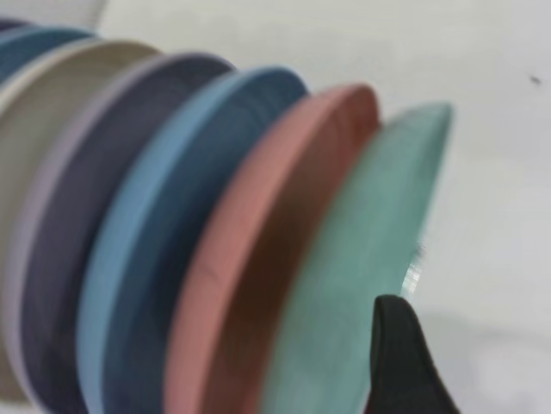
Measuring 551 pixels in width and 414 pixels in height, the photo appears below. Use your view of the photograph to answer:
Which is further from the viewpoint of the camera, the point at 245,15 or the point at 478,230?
the point at 245,15

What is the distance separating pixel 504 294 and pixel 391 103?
0.15 meters

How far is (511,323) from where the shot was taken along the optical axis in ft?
1.10

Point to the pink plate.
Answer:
(250, 260)

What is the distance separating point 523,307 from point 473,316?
0.098 feet

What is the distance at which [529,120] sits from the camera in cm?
35.5

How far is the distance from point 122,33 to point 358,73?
198 mm

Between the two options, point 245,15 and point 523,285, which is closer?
point 523,285

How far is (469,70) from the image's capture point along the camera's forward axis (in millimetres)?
370

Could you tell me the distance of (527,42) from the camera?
36.5 cm

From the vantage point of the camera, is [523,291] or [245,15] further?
[245,15]

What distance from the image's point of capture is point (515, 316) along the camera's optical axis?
1.097 ft

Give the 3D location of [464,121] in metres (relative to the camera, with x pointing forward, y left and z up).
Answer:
(0.364, -0.125, 0.063)

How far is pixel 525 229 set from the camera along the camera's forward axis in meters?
0.34

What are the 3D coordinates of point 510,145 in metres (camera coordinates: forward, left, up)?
(0.354, -0.153, 0.045)

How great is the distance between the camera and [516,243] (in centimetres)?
34.2

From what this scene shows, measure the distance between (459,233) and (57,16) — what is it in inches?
14.48

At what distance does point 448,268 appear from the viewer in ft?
1.14
